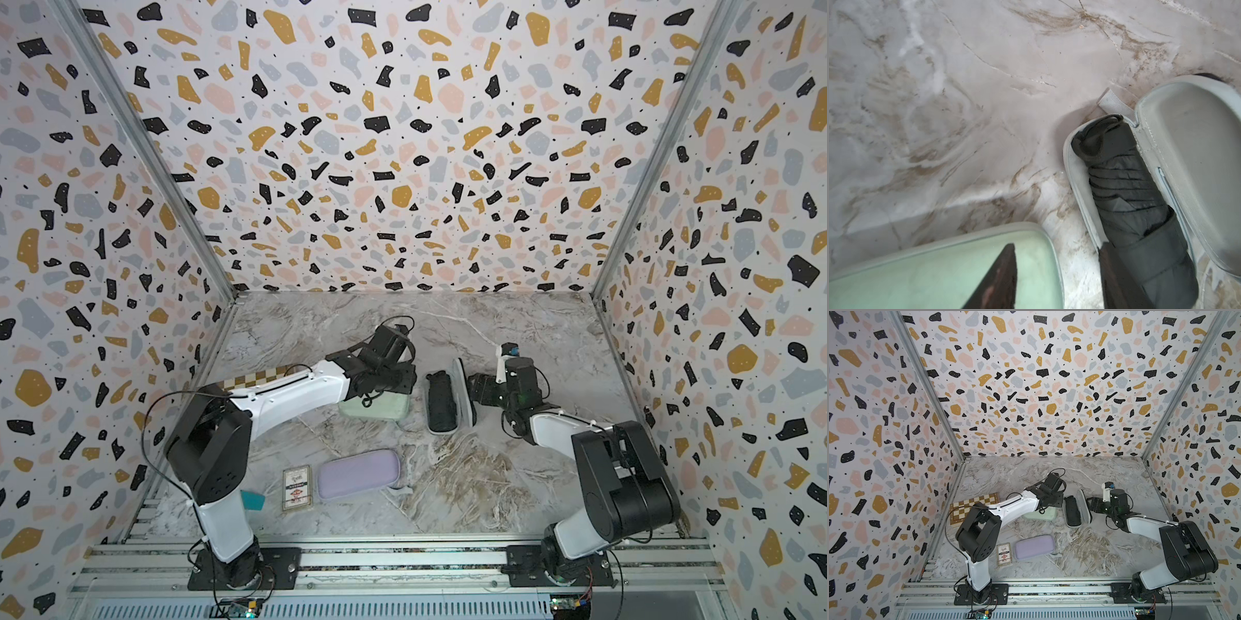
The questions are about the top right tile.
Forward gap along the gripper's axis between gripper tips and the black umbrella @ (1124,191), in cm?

6.7 cm

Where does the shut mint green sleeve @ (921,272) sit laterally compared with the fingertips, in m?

left: 0.093 m

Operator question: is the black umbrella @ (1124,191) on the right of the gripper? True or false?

true

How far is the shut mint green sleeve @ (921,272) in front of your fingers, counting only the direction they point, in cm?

1.7 cm

